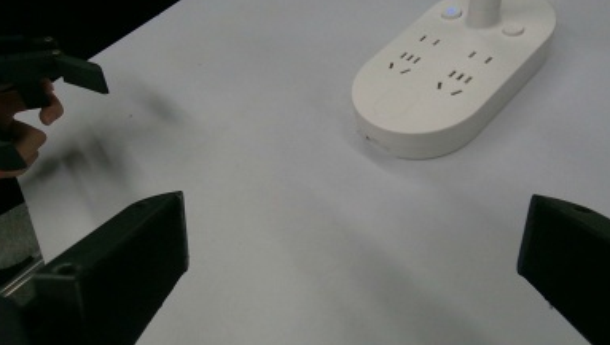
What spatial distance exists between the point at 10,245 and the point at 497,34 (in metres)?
1.658

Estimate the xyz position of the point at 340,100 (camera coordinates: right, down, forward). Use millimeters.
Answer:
(31, -64, 308)

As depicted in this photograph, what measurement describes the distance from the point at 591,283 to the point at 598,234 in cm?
1.1

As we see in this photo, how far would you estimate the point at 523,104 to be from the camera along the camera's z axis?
24.9 centimetres

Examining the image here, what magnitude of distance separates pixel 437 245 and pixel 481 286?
0.033 meters

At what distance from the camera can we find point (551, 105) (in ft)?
0.791

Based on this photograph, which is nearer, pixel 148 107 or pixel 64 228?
pixel 64 228

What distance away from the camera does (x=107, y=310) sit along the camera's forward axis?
6.3cm

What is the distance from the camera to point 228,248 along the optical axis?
0.255 metres

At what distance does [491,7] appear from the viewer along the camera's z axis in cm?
24.9

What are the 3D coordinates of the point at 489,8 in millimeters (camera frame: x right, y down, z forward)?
(136, -121, 250)

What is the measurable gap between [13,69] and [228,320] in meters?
0.264

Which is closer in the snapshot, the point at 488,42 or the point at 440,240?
the point at 440,240

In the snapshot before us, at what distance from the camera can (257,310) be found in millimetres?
222

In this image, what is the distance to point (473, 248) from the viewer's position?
20.2 cm

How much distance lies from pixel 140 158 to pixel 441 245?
0.286 meters

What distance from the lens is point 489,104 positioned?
23.0 cm

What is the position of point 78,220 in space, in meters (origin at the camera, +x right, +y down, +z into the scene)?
(-0.206, 0.044, 0.320)

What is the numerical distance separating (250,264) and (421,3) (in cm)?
30.8

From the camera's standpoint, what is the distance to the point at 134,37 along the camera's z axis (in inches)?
20.01

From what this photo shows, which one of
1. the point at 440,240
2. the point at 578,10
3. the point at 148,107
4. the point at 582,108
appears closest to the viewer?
the point at 440,240

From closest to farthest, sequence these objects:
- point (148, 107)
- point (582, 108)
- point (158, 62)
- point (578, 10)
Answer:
point (582, 108), point (578, 10), point (148, 107), point (158, 62)

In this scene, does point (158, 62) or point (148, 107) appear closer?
point (148, 107)
